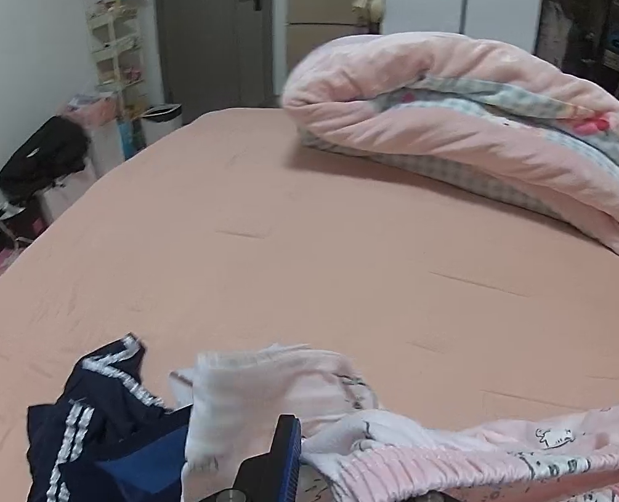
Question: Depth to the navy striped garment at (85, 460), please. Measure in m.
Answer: 0.241

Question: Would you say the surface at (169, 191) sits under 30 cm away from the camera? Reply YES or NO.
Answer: NO

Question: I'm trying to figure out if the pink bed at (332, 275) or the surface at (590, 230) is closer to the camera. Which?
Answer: pink bed at (332, 275)

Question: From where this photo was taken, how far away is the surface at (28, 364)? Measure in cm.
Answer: 36.4

